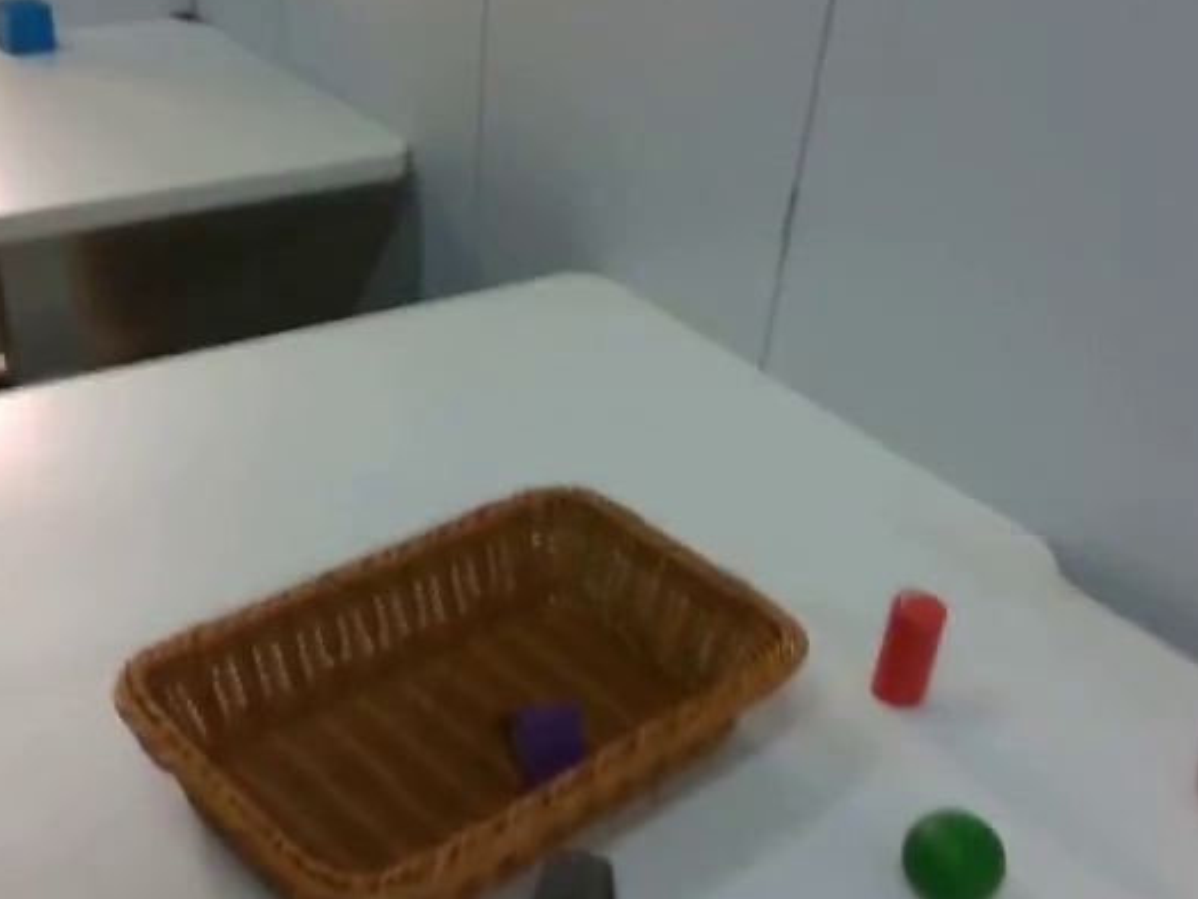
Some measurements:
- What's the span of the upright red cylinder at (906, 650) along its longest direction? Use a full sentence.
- Lengthwise, the upright red cylinder at (906, 650) comes in at around 0.065 m.
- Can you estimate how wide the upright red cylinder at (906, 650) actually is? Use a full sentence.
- Measured across, the upright red cylinder at (906, 650) comes to 0.029 m.
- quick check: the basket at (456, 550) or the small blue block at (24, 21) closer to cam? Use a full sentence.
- When the basket at (456, 550) and the small blue block at (24, 21) are compared by distance to the camera, the closer is the basket.
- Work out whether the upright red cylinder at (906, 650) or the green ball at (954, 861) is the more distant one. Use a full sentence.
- Looking at the upright red cylinder at (906, 650) and the green ball at (954, 861), the one further back is the upright red cylinder.
